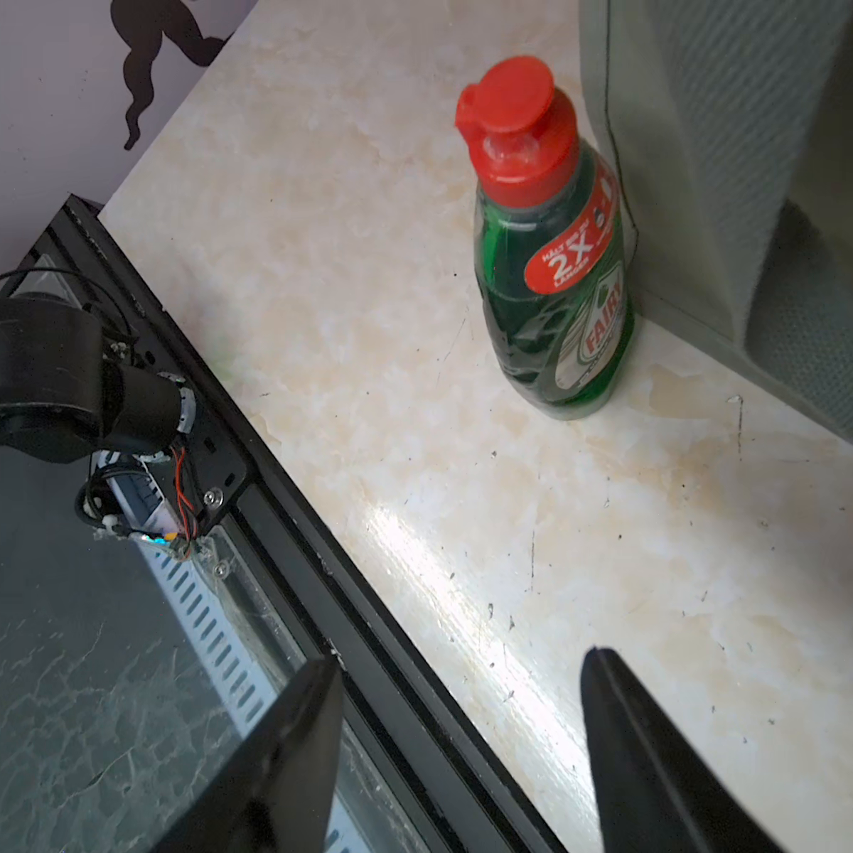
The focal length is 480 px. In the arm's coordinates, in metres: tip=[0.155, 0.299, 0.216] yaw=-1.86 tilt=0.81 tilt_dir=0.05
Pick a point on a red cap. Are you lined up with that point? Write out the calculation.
Red cap: at (513, 116)
Going straight down, the gripper lands at: (577, 604)
Offset right in the image ≈ 0.013 m (measured parallel to the ground, though from here the point appears left of the landing spot)
Offset up in the image ≈ 0.123 m
Image right, in the arm's axes = (cos(yaw), sin(yaw)) = (cos(-1.86), sin(-1.86)) = (-0.285, -0.958)
Image up, in the arm's axes = (-sin(yaw), cos(yaw)) = (0.958, -0.285)
Move = offset right · image right + offset up · image up = 0.013 · (-0.285, -0.958) + 0.123 · (0.958, -0.285) = (0.114, -0.048) m
Target = tip + move = (0.155, 0.299) + (0.114, -0.048) = (0.269, 0.251) m
Distance to move = √(0.114² + (-0.048)²) = 0.124 m
Lined up (within 0.02 m)? 0.124 ≥ 0.02, so no
